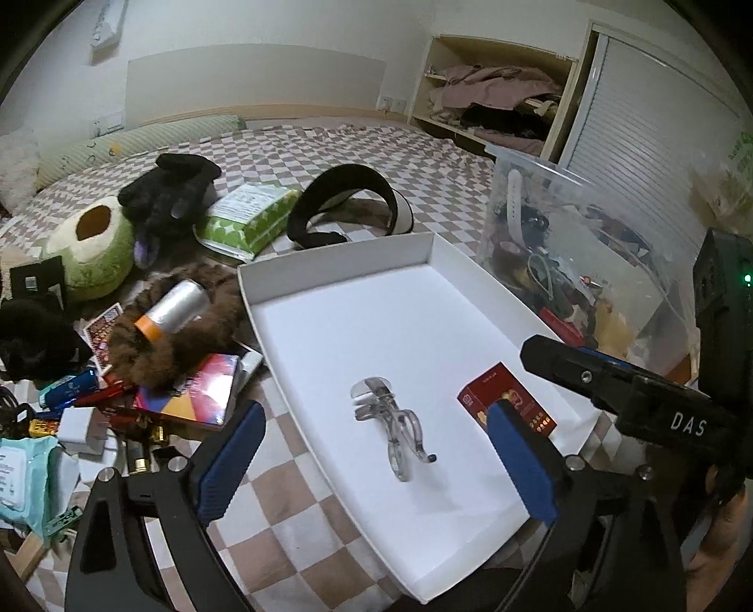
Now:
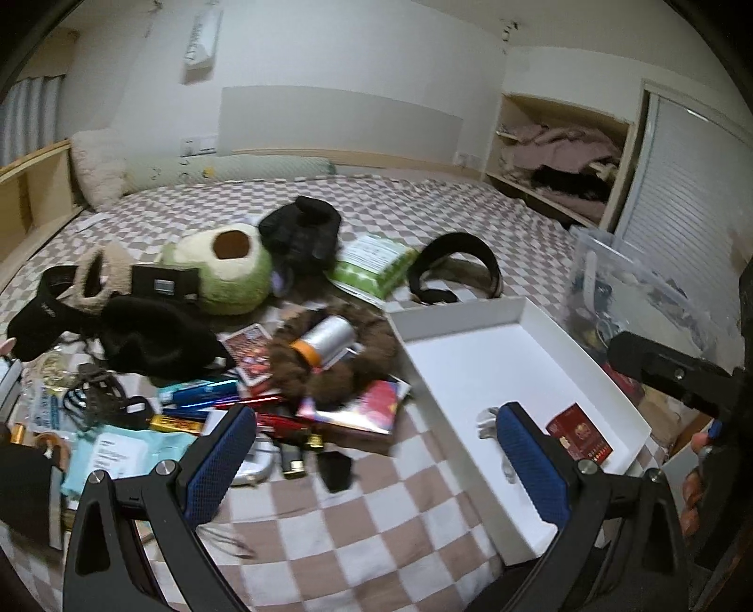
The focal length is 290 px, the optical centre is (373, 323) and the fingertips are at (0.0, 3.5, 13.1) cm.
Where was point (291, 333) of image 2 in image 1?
[138, 308]
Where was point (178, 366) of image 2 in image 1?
[46, 364]
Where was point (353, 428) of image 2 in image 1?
[182, 418]
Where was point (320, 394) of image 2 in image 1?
[145, 378]
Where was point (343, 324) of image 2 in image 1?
[192, 288]
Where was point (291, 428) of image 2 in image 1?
[122, 421]
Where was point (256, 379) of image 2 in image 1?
[106, 367]
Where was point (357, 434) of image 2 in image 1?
[191, 424]
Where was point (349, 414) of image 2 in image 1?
[179, 400]
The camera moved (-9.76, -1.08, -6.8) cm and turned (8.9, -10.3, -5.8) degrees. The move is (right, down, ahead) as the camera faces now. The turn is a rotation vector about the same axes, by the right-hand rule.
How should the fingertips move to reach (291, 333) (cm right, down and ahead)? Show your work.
Same point in image 1: (138, 308)
Lens distortion: too large to triangulate
Depth ~ 32.7 cm
Right of the camera ~ -9.6 cm
Down from the camera ~ 1.2 cm
From the fingertips = (right, down, depth) - fingertips = (-9.6, 1.2, 32.7) - (0.0, 3.5, 13.1) = (-9.6, -2.3, 19.6) cm
Between the fingers? no
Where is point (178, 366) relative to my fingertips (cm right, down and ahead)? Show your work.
Same point in image 1: (46, 364)
Lens distortion: too large to triangulate
Depth ~ 27.0 cm
Right of the camera ~ -22.1 cm
Down from the camera ~ 4.8 cm
From the fingertips = (right, down, depth) - fingertips = (-22.1, 4.8, 27.0) - (0.0, 3.5, 13.1) = (-22.1, 1.3, 13.9) cm
Between the fingers? no
